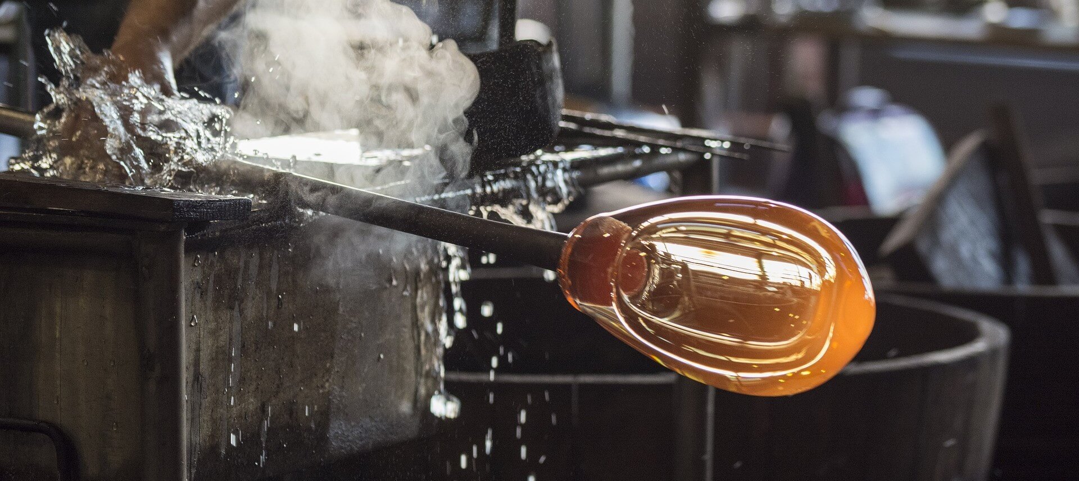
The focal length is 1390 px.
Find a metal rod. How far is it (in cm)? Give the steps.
Position in the image: (415, 217)
Opposite edges: (220, 162), (560, 256)
Size in the image = sqrt((560 - 220)^2 + (256 - 162)^2) = 353 px
Actual size ≈ 24.6 cm
Depth = focal length * actual size / size in the image = 1390 * 24.6 / 353 = 96.9 cm
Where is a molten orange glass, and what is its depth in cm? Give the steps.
Position in the image: (725, 290)
Opposite edges: (563, 255), (872, 322)
Size in the image = sqrt((872 - 563)^2 + (322 - 255)^2) = 316 px
Actual size ≈ 20.5 cm
Depth = focal length * actual size / size in the image = 1390 * 20.5 / 316 = 90.2 cm
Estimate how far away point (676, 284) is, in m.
0.908
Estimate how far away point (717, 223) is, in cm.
91.9
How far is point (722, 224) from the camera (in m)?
0.917
